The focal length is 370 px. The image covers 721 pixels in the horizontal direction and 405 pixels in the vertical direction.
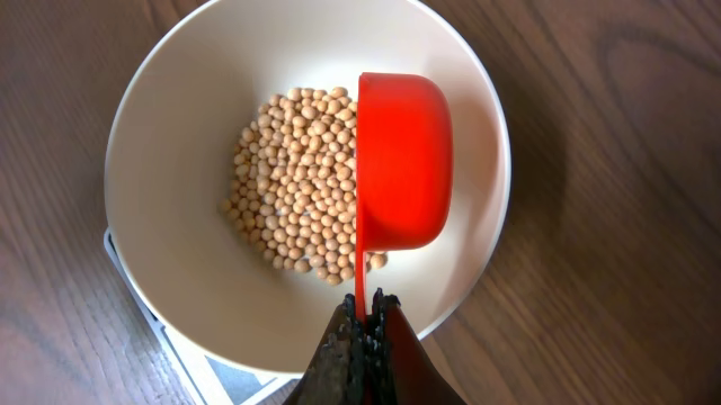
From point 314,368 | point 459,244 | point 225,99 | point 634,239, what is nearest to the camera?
point 314,368

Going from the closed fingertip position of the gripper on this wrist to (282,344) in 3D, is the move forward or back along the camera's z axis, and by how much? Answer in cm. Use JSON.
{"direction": "forward", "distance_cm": 6.1}

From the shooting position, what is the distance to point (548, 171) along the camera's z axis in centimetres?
23.7

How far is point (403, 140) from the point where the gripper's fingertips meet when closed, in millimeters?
55

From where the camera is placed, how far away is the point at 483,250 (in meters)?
0.139

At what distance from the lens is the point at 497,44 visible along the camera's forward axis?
0.820 feet

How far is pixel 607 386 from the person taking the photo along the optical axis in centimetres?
21.9

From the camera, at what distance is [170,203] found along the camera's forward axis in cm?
18.0

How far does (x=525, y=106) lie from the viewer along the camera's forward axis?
0.243 m

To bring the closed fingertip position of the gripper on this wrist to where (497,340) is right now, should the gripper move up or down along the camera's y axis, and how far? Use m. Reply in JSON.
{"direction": "down", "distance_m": 0.053}

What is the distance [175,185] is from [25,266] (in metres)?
0.183

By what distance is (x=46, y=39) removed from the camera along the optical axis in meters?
0.287

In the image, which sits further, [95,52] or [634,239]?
[95,52]

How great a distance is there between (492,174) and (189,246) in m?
0.145

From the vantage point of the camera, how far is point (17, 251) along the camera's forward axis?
270 millimetres

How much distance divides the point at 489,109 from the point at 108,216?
0.531 ft

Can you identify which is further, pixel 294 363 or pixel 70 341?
pixel 70 341

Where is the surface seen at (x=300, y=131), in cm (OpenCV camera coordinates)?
(-3.2, -4.0, 20.8)

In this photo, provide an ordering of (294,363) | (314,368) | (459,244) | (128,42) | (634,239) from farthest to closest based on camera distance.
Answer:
(128,42), (634,239), (459,244), (294,363), (314,368)

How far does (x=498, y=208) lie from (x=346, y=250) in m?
0.088

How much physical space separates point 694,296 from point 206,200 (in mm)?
294

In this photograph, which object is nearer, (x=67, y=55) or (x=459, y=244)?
(x=459, y=244)

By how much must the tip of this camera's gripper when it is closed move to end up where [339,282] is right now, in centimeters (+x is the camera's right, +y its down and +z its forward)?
(-0.9, 1.0, 10.5)

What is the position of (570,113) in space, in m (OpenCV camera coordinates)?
(0.141, -0.058, 0.240)

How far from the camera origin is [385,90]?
4.41 inches

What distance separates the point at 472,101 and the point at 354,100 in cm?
7.8

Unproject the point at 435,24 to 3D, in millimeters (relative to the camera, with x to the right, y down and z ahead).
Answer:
(32, -72, 149)
